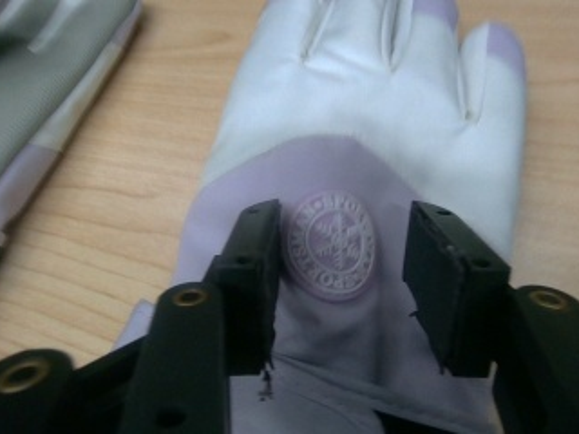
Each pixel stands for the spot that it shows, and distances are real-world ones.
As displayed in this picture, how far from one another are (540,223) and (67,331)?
0.582ft

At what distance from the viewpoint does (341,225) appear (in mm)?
104

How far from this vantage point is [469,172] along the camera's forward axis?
0.409 feet

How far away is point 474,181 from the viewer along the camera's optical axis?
12.3 cm

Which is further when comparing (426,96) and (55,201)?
(55,201)

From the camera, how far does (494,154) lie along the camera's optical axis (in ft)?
0.41

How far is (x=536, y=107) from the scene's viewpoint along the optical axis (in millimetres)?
160

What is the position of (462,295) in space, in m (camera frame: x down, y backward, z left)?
(0.014, -0.070, -0.032)

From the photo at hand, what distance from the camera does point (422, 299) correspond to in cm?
8.7

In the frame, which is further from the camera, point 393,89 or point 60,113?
point 60,113

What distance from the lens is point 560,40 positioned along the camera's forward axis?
0.17 metres

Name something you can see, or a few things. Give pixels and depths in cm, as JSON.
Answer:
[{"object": "round embossed badge", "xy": [335, 243], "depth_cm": 10.3}, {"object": "pale lilac glove", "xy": [375, 109], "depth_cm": 13.6}]

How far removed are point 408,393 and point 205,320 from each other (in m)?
0.06

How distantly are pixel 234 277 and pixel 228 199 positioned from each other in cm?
5.2

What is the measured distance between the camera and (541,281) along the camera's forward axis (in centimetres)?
13.0

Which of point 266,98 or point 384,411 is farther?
point 266,98

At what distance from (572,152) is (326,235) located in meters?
0.12

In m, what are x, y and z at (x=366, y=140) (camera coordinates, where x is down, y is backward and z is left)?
(-0.025, -0.129, -0.025)
